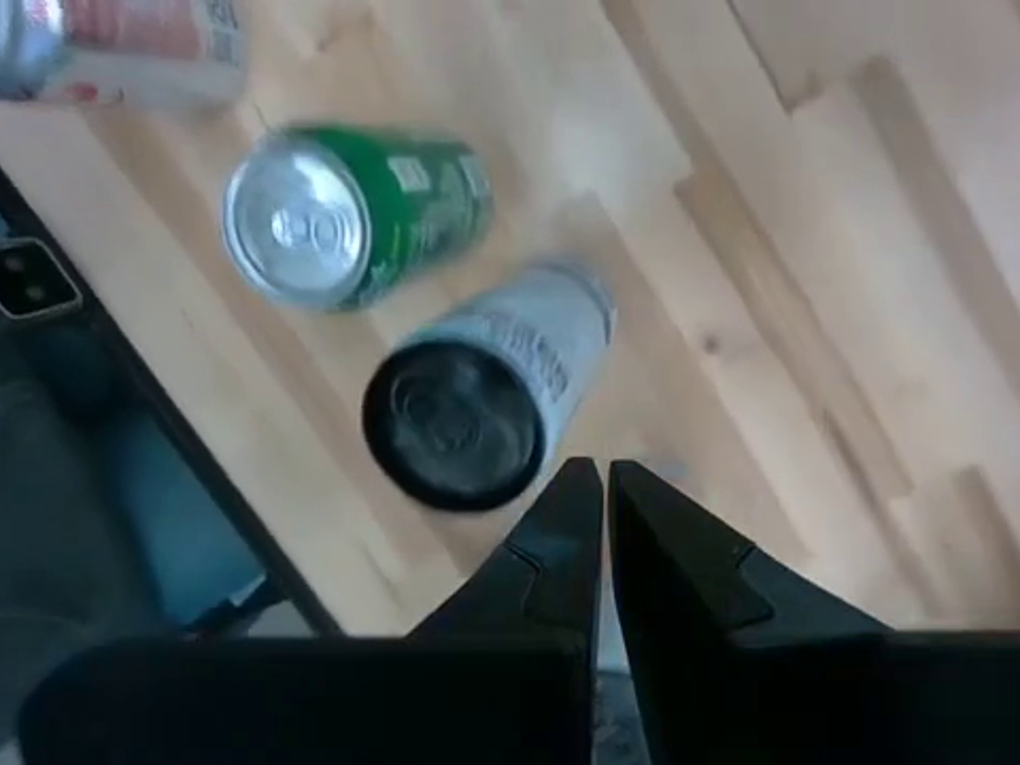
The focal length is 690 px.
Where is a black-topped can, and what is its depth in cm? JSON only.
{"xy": [477, 389], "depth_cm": 19.1}
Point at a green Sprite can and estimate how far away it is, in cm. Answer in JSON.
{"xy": [358, 202], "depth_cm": 21.7}
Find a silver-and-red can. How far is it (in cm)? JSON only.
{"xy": [151, 54], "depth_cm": 27.5}
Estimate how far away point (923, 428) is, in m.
0.318
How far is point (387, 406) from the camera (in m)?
0.198
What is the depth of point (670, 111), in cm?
30.1
